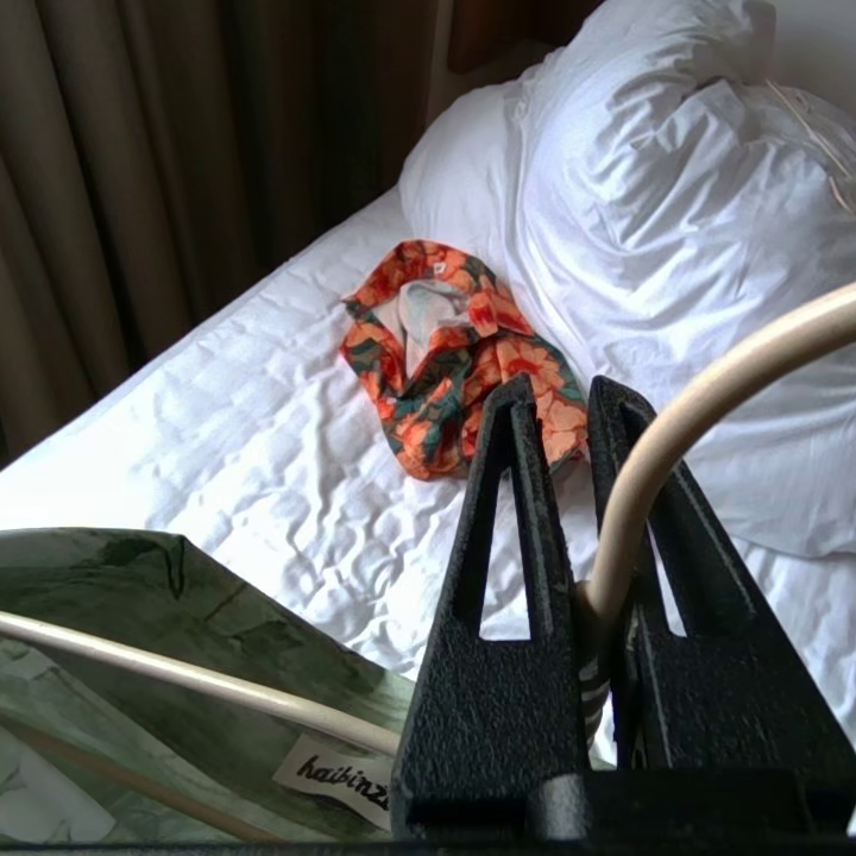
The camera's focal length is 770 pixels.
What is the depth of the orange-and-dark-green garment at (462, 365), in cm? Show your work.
True span ≈ 23.0 cm
Edge pixels: (377, 412), (533, 328)
Apparent span = √((533 - 377)² + (412 - 328)²) = 177 px
Distance = focal length · true span / apparent span = 770 · 23.0 / 177 = 100.1 cm
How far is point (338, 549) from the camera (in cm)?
86.0
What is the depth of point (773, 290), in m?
0.839
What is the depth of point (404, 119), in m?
1.979
